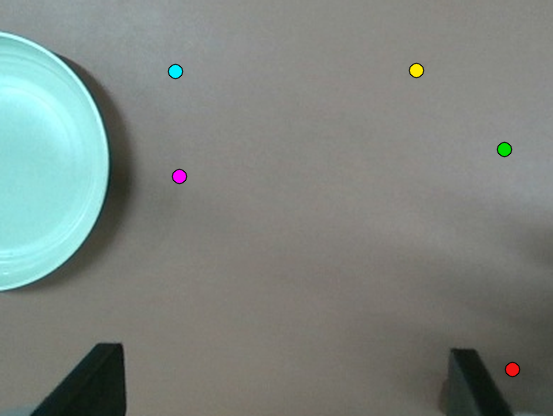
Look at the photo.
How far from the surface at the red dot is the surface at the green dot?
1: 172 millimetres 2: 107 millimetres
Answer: 1
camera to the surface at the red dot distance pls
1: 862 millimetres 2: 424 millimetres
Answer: 2
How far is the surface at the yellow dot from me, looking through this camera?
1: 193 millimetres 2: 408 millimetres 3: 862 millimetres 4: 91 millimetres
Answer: 2
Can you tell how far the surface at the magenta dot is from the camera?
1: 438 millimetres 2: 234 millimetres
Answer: 1
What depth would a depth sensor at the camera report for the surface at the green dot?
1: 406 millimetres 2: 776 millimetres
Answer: 1
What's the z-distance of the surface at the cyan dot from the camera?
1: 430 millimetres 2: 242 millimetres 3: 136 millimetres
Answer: 1
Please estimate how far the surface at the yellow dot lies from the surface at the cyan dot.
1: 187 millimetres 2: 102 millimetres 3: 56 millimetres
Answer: 1
